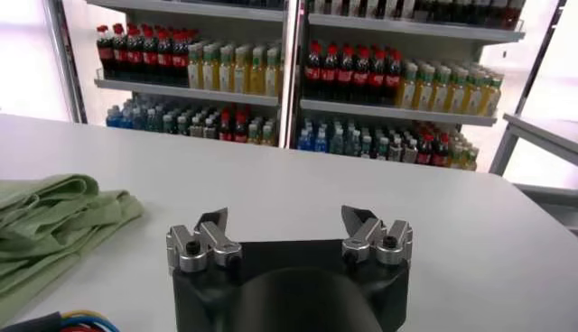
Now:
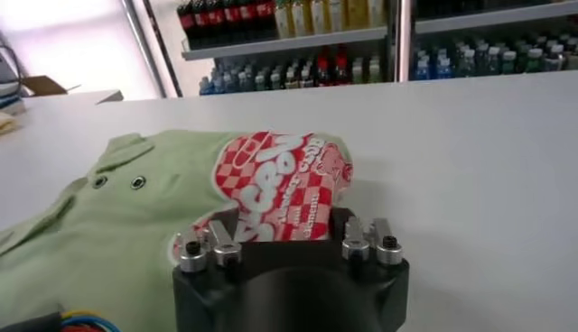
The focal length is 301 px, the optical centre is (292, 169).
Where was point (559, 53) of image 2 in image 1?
[398, 144]
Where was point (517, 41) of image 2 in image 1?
[376, 130]
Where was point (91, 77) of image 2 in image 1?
out of view
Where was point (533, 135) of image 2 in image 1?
[265, 187]
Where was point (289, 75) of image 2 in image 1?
[194, 120]
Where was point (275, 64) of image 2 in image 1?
[186, 108]
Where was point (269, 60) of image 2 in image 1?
[182, 104]
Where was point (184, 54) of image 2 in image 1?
[97, 81]
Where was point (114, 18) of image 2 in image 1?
[35, 29]
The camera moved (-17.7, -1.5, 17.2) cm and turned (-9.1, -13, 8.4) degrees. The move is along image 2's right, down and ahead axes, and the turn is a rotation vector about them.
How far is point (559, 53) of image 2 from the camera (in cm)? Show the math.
Same point in image 1: (398, 144)
Lens distortion: small
With the camera's turn undone = (398, 144) rotated by (9.1, 13, -8.4) degrees = (478, 65)
Shift in x = 478 - 559 = -81 px
Pixels from centre = 478 - 292 = 186 px
Depth = (focal length × move right - pixels from centre × move ahead) / shift = (301 × (-17.7) - 186 × 17.2) / (-81) = (-5327.7 - 3199.2) / (-81) = -8526.9 / (-81) = 105.3 cm
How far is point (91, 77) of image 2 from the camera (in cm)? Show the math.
Same point in image 1: out of view, so can't triangulate
Depth ≈ 232.0 cm
